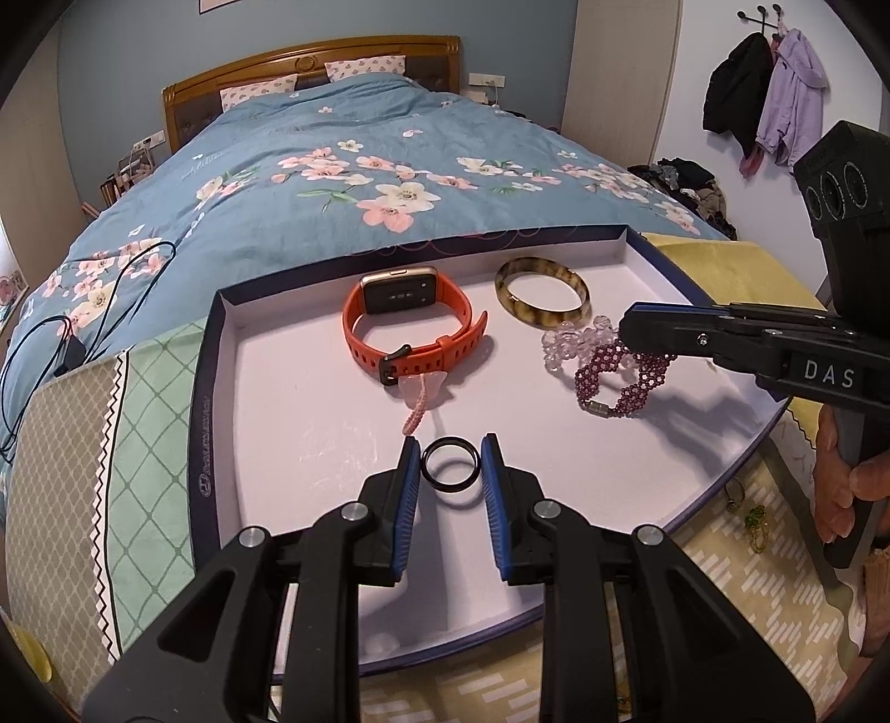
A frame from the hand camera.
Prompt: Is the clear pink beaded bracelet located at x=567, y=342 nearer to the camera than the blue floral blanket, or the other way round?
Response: clear pink beaded bracelet

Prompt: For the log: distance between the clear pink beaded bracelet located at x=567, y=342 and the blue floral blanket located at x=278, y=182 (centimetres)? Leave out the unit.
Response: 49.4

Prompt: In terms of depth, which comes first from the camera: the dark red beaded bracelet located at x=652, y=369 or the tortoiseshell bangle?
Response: dark red beaded bracelet

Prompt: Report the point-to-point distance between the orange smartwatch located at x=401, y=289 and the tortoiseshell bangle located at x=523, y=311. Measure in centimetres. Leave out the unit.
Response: 7.0

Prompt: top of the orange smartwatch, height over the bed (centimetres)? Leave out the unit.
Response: 2.3

